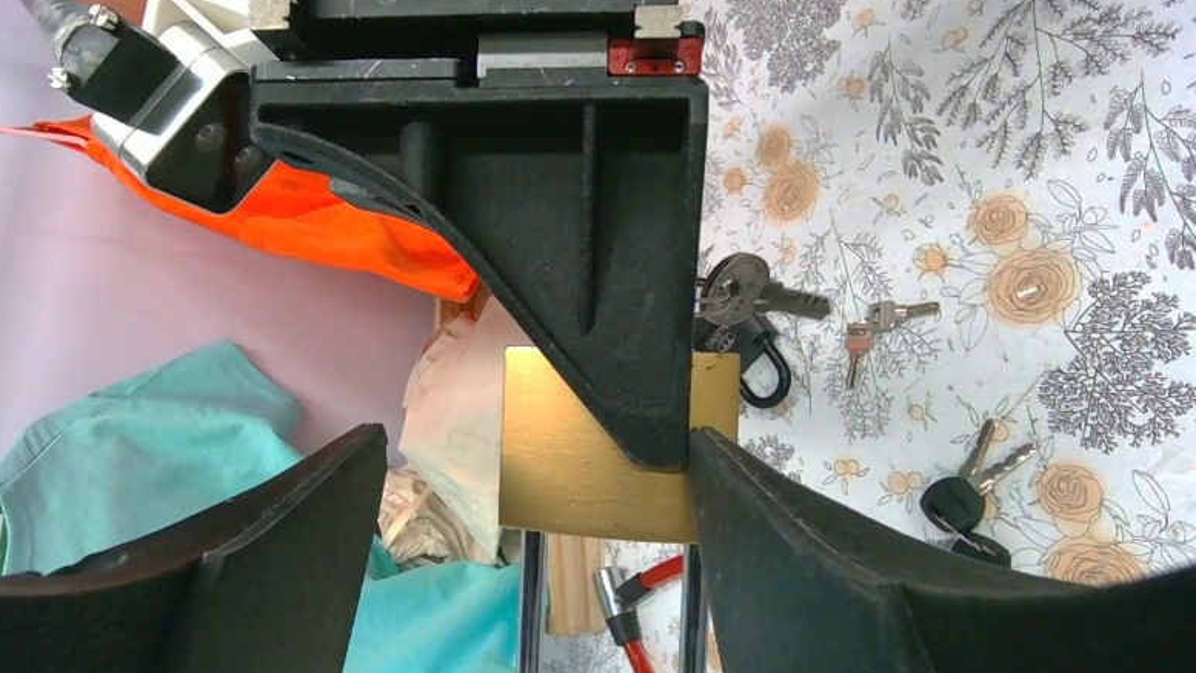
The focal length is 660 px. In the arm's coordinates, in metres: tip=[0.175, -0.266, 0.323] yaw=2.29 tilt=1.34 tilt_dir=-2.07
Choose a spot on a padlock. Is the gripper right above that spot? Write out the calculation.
Padlock: pixel (570, 462)
Where the gripper would land: (1061, 493)
Error right in the picture: about -0.003 m
Error up in the picture: about -0.005 m (measured in the arm's xy plane; from this camera angle, the point appears above the landing spot)
Picture right, in the arm's axes = (cos(yaw), sin(yaw)) = (cos(2.29), sin(2.29)) = (-0.659, 0.752)
Picture up, in the arm's axes = (-sin(yaw), cos(yaw)) = (-0.752, -0.659)
Move = error right * picture right + error up * picture up = -0.003 * (-0.659, 0.752) + (-0.005) * (-0.752, -0.659) = (0.006, 0.001) m
Target = tip + move = (0.175, -0.266) + (0.006, 0.001) = (0.181, -0.265) m
Length of the move = sqrt(0.006^2 + 0.001^2) = 0.006 m
Lined up (within 0.02 m)? 0.006 < 0.02, so yes
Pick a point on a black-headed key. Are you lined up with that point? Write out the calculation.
Black-headed key: pixel (961, 499)
Where the gripper would land: (1061, 493)
Error right in the picture: about -0.040 m
Error up in the picture: about -0.002 m
Picture right, in the arm's axes = (cos(yaw), sin(yaw)) = (cos(2.29), sin(2.29)) = (-0.659, 0.752)
Picture up, in the arm's axes = (-sin(yaw), cos(yaw)) = (-0.752, -0.659)
Move = error right * picture right + error up * picture up = -0.040 * (-0.659, 0.752) + (-0.002) * (-0.752, -0.659) = (0.028, -0.029) m
Target = tip + move = (0.175, -0.266) + (0.028, -0.029) = (0.203, -0.295) m
Length of the move = sqrt(0.028^2 + (-0.029)^2) = 0.040 m
Lined up (within 0.02 m)? 0.040 >= 0.02, so no
